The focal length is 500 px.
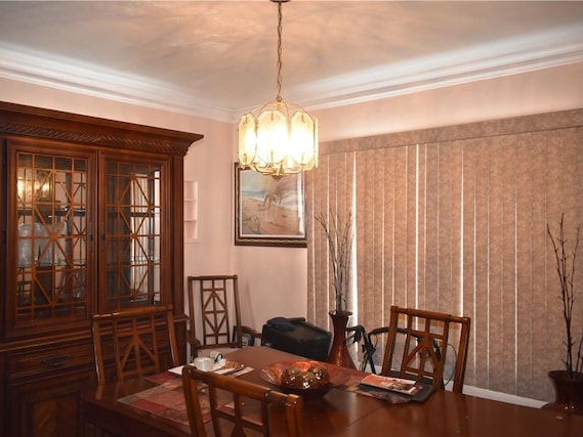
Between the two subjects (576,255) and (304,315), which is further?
(304,315)

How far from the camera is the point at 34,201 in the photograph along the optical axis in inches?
117

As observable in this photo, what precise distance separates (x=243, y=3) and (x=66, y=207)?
1.65m

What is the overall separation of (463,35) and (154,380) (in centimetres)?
257

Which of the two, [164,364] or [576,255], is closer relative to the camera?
[576,255]

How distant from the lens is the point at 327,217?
13.3 ft

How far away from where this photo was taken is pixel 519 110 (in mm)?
3207

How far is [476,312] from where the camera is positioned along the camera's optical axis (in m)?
3.28

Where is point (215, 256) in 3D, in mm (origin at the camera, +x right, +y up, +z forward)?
(-710, -355, 4697)

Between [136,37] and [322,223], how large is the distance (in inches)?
76.5

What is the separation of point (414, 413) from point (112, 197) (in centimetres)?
239

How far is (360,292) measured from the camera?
383cm

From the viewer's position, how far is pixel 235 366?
2.45 metres

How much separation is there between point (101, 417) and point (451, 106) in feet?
9.34

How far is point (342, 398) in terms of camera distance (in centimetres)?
206

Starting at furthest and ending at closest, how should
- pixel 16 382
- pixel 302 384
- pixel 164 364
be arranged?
1. pixel 164 364
2. pixel 16 382
3. pixel 302 384

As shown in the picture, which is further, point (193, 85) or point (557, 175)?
point (193, 85)

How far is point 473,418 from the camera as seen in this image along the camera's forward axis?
184cm

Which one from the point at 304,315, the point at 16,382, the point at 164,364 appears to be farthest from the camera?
the point at 304,315

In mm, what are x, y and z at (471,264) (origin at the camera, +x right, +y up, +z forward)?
(1174, -300, 3315)

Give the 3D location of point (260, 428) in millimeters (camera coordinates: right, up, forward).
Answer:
(-87, -596, 1428)

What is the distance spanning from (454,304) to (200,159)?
250 cm

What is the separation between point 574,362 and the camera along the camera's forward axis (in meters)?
2.96
